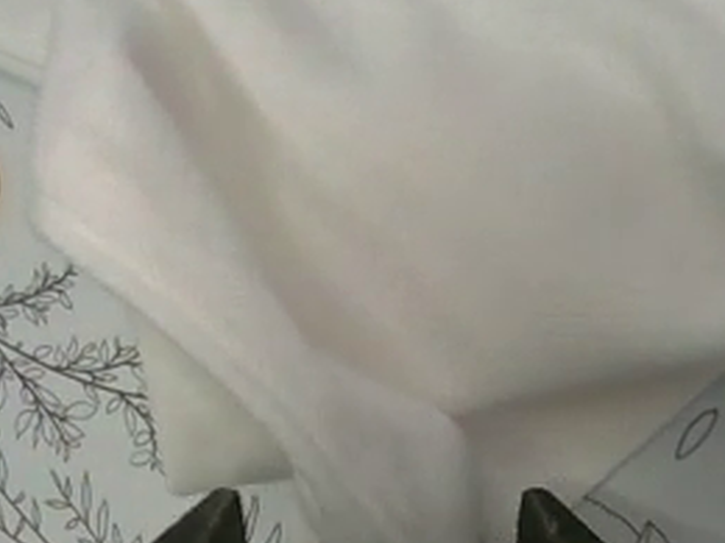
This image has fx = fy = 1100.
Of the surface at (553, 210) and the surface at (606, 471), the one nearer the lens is the surface at (553, 210).
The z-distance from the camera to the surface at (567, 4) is 14.0 centimeters.
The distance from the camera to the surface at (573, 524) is 12.7 centimeters.
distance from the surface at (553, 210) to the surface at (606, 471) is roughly 4.5 centimeters
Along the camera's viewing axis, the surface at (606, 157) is 13.7 centimeters out.
